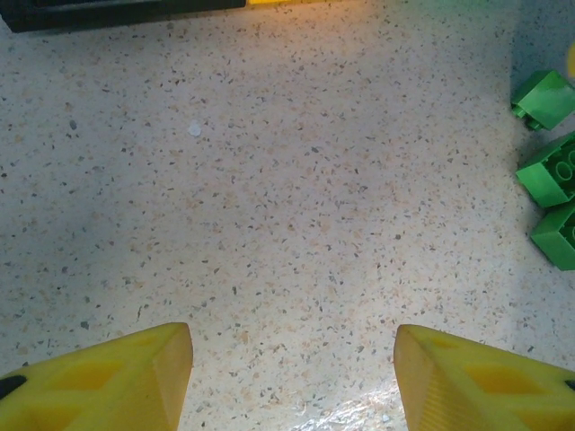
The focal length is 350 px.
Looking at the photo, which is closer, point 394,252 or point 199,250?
point 199,250

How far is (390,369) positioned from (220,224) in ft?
0.411

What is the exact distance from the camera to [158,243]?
183mm

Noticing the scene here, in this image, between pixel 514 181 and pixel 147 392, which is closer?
pixel 147 392

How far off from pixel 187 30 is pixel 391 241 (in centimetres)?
18.3

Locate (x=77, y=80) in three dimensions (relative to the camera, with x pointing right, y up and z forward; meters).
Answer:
(-0.118, 0.076, 0.194)

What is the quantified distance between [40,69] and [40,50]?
0.012 meters

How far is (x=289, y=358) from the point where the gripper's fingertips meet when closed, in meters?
0.100

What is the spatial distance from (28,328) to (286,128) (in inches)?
6.67

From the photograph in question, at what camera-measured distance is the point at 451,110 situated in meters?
0.250

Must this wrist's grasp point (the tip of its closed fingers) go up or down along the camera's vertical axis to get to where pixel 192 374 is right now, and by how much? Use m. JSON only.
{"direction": "down", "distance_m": 0.045}

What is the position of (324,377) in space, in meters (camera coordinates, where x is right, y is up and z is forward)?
(0.020, -0.087, 0.186)

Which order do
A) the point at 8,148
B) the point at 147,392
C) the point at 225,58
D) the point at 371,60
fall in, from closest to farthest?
the point at 147,392, the point at 8,148, the point at 225,58, the point at 371,60

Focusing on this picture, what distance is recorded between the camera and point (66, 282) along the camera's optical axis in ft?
0.555

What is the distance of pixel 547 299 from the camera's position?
9.08 inches

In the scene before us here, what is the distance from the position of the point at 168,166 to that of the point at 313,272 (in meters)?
0.100

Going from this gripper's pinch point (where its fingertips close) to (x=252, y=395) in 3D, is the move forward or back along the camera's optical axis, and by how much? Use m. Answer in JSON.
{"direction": "forward", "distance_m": 0.083}

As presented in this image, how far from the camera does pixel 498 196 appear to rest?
0.793 feet

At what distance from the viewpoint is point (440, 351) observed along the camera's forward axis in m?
0.073

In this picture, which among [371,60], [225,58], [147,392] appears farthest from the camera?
[371,60]

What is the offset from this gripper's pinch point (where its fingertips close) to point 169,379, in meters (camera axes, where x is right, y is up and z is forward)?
(-0.028, -0.003, -0.014)

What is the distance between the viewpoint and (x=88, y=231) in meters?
0.177

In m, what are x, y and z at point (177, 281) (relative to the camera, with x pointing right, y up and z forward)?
(-0.057, -0.034, 0.181)

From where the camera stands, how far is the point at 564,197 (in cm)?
22.5

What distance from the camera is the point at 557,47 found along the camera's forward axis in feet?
0.962

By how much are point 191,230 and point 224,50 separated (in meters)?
0.117
